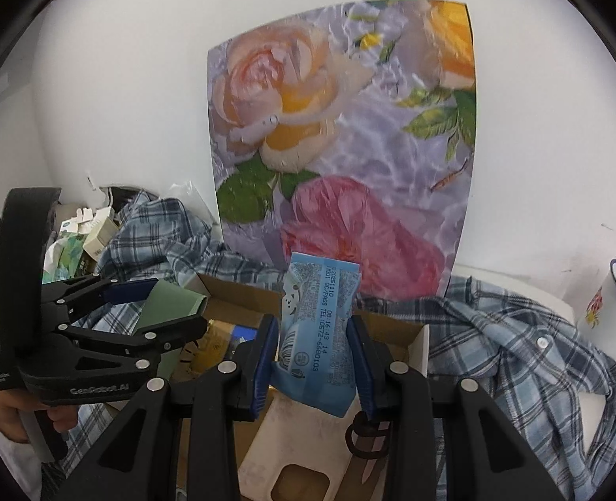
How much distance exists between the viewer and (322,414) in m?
0.147

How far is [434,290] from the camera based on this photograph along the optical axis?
204mm

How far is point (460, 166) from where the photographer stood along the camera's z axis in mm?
151

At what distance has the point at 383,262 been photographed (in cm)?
22.2

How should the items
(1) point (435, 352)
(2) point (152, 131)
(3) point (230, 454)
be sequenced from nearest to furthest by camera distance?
(3) point (230, 454) → (1) point (435, 352) → (2) point (152, 131)

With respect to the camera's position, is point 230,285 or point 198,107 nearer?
point 230,285

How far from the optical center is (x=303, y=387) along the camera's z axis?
0.285ft

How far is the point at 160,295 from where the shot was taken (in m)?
0.174

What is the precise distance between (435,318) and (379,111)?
18.8cm

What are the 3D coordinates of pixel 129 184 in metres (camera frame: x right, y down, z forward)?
(-0.460, -0.173, 0.484)

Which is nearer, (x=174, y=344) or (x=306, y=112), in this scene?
(x=174, y=344)

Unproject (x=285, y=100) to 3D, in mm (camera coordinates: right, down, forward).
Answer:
(-22, -144, 201)

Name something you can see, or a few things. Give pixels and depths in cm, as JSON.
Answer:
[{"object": "light blue tissue pack", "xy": [318, 339], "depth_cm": 9.4}, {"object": "white phone case", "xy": [306, 450], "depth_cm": 12.6}]

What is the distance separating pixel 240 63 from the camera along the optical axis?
0.665 feet

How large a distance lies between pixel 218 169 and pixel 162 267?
0.168 m

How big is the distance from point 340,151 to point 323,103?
4.8 centimetres

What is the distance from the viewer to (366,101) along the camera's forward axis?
0.548 feet

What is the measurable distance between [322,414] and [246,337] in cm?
8.5
